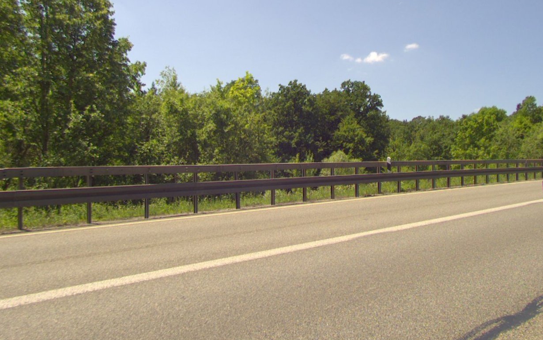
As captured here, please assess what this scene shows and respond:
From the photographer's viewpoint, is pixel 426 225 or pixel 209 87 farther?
pixel 209 87

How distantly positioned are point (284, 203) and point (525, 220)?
607 centimetres

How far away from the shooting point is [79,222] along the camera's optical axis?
942cm

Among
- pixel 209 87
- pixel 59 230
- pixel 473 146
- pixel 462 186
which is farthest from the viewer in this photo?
pixel 473 146

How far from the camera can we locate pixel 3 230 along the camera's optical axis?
26.9ft

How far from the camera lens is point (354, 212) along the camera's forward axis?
10.8 m

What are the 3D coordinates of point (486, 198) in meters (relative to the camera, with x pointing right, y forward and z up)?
(6.91, 14.33, -0.87)

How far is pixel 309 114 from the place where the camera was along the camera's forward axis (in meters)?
71.2

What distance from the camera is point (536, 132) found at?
4712 centimetres

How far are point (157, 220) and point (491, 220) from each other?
721 centimetres

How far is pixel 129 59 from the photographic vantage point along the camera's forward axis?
57.5 ft

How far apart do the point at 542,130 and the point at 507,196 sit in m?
38.7

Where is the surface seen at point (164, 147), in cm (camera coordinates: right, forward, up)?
(-579, 2353, 116)

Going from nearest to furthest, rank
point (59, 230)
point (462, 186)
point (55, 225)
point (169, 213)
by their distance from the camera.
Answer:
point (59, 230) → point (55, 225) → point (169, 213) → point (462, 186)

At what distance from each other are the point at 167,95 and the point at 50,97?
792 centimetres

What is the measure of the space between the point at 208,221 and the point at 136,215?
2.57 meters

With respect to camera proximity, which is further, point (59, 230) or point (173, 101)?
point (173, 101)

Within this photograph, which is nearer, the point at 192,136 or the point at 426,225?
the point at 426,225

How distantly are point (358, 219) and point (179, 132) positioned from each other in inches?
467

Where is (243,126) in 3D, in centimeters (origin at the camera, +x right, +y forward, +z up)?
(-128, 1990, 193)

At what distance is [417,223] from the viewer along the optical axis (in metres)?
9.22

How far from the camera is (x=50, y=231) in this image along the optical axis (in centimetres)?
793

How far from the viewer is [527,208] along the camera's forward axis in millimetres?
11954
